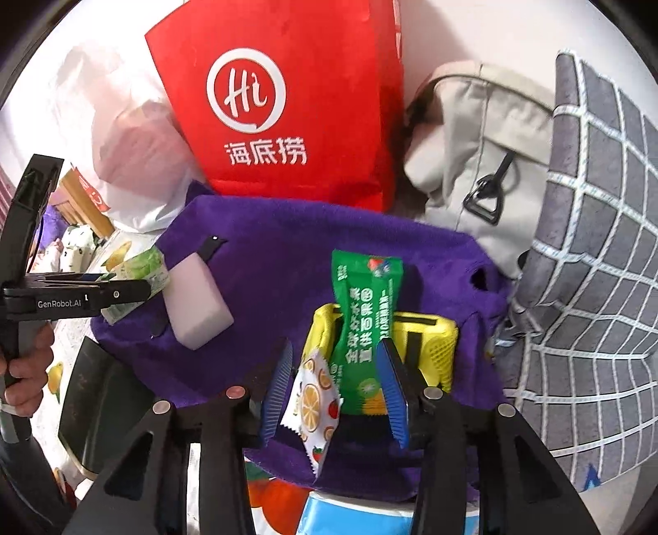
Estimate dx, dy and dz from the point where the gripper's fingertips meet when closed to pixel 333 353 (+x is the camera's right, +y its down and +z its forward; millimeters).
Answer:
(-2, 9, 24)

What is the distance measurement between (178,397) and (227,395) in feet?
0.363

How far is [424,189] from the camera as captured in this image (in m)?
0.208

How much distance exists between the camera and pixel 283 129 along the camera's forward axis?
186mm

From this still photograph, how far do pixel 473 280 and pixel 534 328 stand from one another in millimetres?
60

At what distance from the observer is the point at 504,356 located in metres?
0.143

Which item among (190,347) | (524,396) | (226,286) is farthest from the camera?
(226,286)

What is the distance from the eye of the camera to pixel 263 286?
22.6cm

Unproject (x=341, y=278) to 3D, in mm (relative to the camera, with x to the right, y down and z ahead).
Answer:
(5, -1, 189)

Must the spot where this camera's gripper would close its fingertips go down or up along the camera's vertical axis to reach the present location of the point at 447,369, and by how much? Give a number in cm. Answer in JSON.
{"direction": "down", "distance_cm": 2.0}

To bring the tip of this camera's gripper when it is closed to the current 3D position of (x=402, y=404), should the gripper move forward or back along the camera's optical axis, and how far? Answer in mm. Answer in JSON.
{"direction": "back", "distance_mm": 55}

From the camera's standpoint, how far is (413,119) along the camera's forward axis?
20.4 cm

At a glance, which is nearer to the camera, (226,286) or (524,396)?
(524,396)

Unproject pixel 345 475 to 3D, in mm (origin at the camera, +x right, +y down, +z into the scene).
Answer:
(6, 111, 113)

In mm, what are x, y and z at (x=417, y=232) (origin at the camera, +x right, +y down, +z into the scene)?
(71, -41, 208)

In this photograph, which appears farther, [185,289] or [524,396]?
[185,289]

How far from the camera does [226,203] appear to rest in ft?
0.875

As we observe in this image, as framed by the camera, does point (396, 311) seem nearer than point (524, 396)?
No

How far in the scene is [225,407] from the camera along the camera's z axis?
67 millimetres

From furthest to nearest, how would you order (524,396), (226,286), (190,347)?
(226,286), (190,347), (524,396)

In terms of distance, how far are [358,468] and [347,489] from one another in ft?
0.103

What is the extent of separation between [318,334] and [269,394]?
8.5 cm

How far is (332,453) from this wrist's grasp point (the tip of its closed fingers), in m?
0.075

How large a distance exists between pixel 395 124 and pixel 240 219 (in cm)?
18.9

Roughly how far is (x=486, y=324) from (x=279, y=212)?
213 mm

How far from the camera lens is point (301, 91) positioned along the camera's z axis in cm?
15.3

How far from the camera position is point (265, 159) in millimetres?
219
